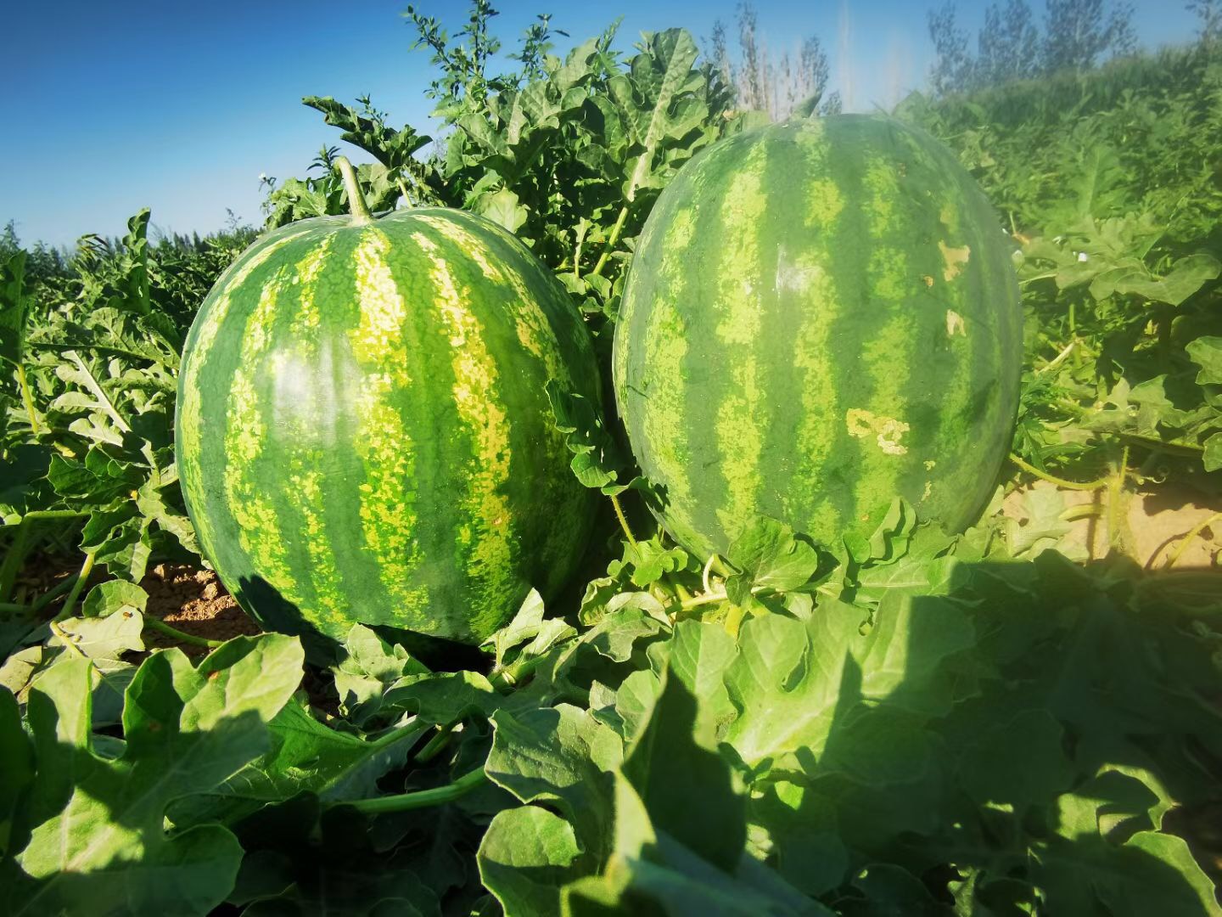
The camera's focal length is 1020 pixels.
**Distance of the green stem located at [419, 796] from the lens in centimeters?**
Approximately 47.8 cm.

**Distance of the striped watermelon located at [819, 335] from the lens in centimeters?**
Approximately 61.2 cm.

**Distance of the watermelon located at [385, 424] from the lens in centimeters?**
Approximately 63.2 cm.

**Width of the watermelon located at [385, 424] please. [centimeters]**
Approximately 26.4 cm.

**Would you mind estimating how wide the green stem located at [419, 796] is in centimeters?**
Approximately 0.8 cm.

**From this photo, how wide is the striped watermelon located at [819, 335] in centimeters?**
Approximately 25.8 cm.

